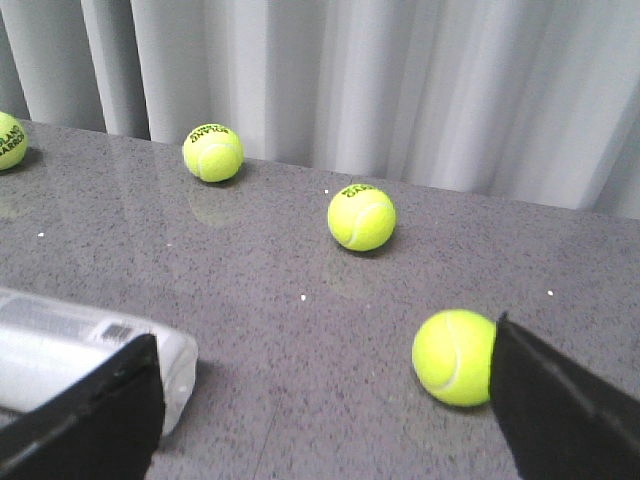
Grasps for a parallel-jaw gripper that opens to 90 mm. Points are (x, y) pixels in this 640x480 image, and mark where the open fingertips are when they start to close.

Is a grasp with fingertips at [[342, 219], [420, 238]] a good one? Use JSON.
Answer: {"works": false, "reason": "finger_hits_object"}

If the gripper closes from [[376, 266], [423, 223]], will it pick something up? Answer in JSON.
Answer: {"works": false, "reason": "misses"}

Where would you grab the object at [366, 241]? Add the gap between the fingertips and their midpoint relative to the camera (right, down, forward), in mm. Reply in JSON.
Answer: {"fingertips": [[317, 215], [406, 228]], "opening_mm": 89, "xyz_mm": [45, -7, 488]}

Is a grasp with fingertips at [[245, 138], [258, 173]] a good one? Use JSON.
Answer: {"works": false, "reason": "misses"}

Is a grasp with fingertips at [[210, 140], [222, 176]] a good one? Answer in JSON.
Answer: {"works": true}

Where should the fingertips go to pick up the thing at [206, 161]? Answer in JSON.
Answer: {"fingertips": [[177, 153], [249, 158]]}

